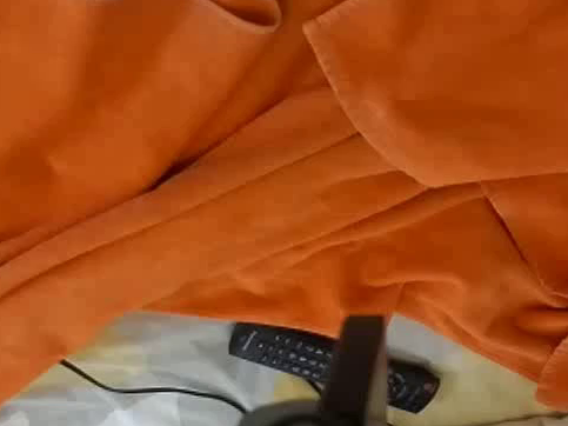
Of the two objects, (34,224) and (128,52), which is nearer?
(128,52)

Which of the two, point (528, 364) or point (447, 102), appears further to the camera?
point (528, 364)

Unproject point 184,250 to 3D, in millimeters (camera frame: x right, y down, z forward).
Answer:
(-77, 30, 715)

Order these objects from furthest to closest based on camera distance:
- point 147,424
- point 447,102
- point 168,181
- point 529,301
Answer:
point 147,424 > point 529,301 > point 168,181 > point 447,102

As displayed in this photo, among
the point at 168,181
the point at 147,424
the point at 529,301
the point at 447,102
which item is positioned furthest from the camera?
the point at 147,424

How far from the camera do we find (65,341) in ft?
2.56

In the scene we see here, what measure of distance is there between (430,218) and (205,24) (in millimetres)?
244

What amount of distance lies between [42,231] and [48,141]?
7.7cm

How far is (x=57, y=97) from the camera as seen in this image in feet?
2.20

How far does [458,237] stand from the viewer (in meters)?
0.74

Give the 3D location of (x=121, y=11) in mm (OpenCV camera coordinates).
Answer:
(-106, -136, 626)

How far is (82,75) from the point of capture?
2.156ft

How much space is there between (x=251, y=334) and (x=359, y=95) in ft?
0.95

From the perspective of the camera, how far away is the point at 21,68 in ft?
2.16

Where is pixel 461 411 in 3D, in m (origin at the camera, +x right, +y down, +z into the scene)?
(0.186, 0.210, 0.888)

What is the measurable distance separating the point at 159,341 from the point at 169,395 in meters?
0.07

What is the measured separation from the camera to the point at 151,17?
0.63 meters

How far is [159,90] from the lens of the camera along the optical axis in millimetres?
660

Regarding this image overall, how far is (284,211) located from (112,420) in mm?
333

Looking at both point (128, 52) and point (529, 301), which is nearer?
point (128, 52)

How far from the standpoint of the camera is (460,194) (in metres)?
0.71

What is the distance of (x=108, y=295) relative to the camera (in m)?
0.75

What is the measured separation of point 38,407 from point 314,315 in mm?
293
